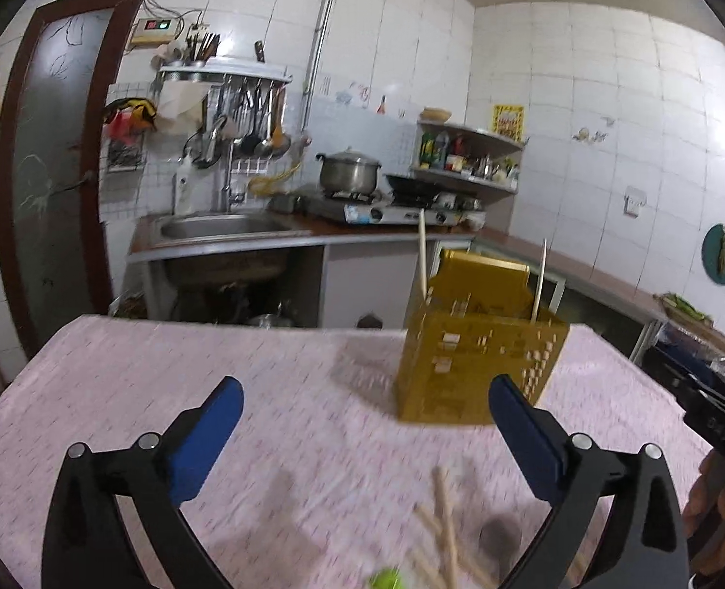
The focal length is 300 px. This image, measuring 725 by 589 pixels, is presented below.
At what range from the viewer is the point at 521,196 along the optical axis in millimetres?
1767

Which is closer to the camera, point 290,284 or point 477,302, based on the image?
point 477,302

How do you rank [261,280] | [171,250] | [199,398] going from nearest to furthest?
[199,398] → [171,250] → [261,280]

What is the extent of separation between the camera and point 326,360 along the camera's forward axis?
0.36 metres

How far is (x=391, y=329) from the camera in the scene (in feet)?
4.90

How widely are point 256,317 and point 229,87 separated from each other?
100.1cm

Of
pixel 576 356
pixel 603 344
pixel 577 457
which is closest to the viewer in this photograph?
pixel 577 457

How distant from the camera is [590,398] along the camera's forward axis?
0.33 m

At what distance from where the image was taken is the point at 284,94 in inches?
43.35

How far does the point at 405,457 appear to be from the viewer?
241 mm

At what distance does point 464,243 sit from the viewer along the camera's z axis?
1.48 m

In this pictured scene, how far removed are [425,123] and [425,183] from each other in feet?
2.05

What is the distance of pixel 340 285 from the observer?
1.14 m

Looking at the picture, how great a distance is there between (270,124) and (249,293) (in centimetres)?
76.1

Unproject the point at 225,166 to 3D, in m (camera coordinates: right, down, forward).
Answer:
(-0.600, -0.558, 1.125)

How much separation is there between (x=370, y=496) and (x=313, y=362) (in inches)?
7.30

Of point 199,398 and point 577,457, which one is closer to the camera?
point 577,457

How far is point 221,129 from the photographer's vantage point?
33.90 inches

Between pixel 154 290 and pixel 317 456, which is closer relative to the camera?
pixel 317 456

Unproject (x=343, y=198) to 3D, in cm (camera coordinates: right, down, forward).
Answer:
(-7.8, -38.9, 117.3)

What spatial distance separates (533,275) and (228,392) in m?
1.48

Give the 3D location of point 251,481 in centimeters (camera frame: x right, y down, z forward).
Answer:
(-8.9, 14.9, 19.4)

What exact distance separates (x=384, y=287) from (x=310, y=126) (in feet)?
2.88
